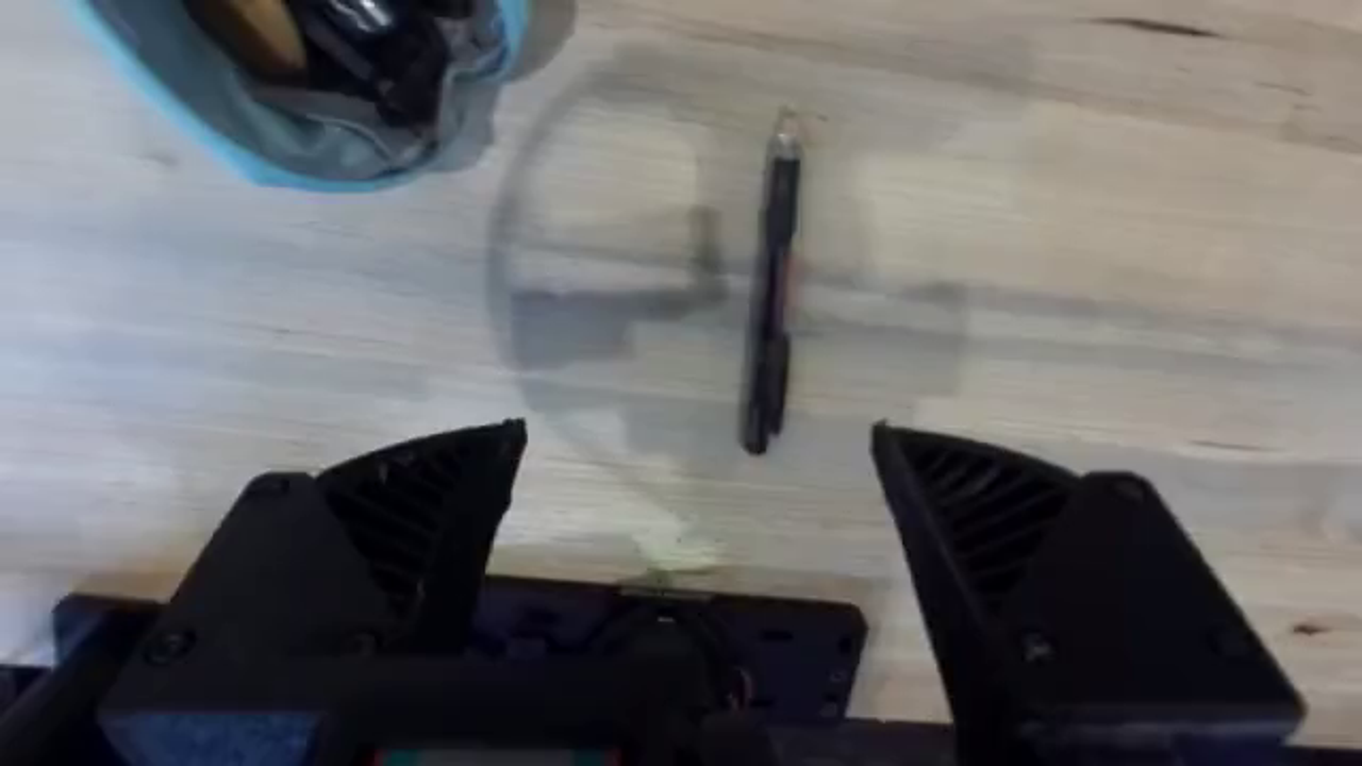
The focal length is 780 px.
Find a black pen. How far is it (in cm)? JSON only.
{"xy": [771, 303], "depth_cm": 32.6}
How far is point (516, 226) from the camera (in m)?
0.314
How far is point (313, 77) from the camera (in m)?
0.266
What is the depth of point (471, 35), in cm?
25.9
